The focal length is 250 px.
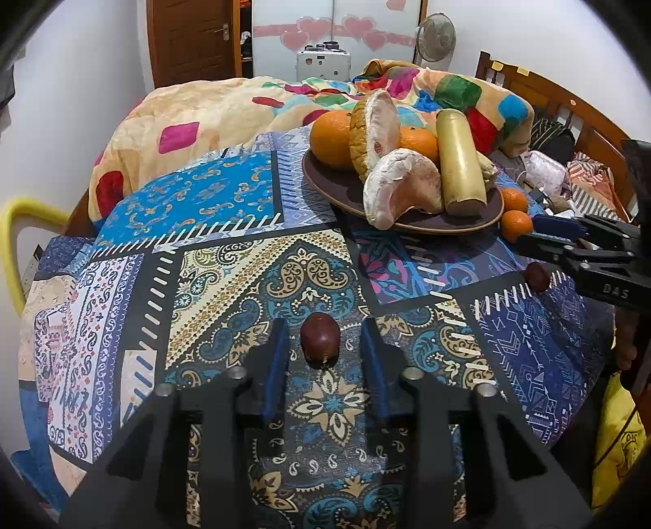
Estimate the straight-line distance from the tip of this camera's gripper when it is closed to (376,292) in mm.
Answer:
37

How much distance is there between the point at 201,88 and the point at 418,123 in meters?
0.619

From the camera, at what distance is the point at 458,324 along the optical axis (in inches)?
5.04

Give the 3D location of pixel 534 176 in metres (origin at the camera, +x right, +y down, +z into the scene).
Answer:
(0.786, -0.326, 0.661)

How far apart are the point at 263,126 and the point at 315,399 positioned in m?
0.483

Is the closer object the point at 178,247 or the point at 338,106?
the point at 178,247

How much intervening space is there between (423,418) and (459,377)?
68 millimetres

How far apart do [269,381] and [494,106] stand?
2.456 ft

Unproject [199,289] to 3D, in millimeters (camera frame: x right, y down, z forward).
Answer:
(-80, 17, 143)

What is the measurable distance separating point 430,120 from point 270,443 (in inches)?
26.44

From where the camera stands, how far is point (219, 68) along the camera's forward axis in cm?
166.9

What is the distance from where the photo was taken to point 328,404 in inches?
3.98

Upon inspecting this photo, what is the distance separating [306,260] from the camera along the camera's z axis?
161 mm

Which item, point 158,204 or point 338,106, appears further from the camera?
point 338,106

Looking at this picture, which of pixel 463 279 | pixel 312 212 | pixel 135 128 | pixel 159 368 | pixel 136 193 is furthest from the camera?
pixel 135 128

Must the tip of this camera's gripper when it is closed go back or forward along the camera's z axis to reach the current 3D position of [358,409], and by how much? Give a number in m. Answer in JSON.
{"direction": "back", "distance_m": 0.032}

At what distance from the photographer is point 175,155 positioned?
39.2 centimetres

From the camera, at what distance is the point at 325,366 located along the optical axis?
115 mm

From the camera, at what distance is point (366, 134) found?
0.528 feet

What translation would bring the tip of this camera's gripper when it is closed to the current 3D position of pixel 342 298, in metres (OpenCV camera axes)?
(0.009, -0.014, 0.011)

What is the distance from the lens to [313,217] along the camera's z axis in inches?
7.38

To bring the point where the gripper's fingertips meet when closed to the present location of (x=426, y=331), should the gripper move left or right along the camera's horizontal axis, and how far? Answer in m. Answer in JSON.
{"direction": "right", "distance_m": 0.055}

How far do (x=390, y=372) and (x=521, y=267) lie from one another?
167 mm

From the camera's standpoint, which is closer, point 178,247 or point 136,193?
point 178,247

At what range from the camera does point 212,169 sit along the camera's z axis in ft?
0.774

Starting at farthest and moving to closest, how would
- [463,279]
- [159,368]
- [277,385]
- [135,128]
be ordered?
[135,128]
[463,279]
[159,368]
[277,385]

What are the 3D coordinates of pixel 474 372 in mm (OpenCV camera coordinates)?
(78, 59, 106)
